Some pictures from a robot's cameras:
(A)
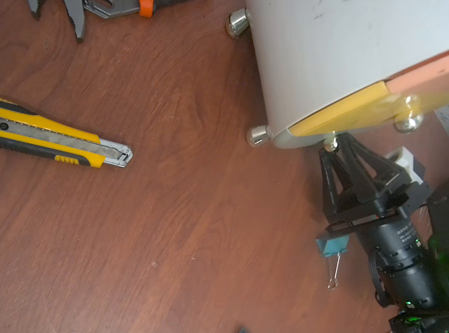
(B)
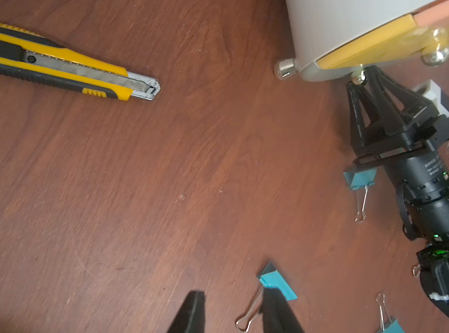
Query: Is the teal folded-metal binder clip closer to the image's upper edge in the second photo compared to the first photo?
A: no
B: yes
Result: B
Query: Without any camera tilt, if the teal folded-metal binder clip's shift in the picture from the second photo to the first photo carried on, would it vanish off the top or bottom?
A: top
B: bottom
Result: B
